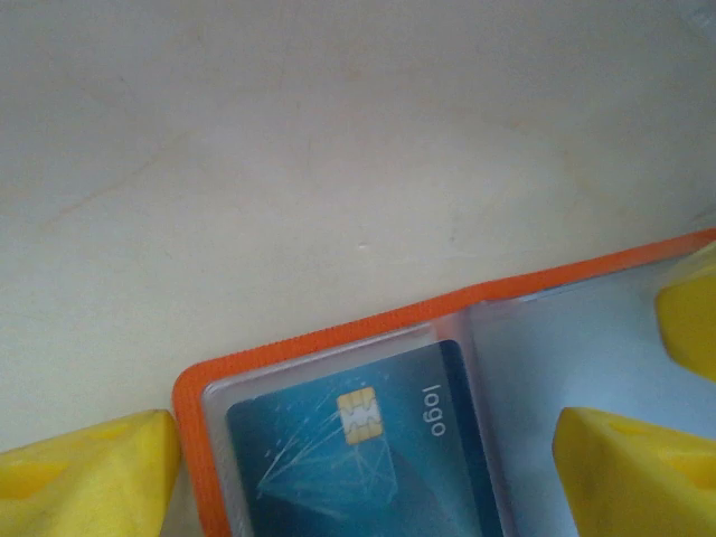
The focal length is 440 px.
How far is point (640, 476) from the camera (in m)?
0.065
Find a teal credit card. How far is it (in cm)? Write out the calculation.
Position in the image: (366, 450)
Opposite edges: (244, 490), (479, 436)
Size in the image = sqrt((479 - 244)^2 + (490 - 436)^2) = 241 px
True size: about 5.5 cm
Distance from the camera = focal length * true size / size in the image = 440 * 5.5 / 241 = 10.0 cm
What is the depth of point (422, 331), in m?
0.105
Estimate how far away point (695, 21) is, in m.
0.129
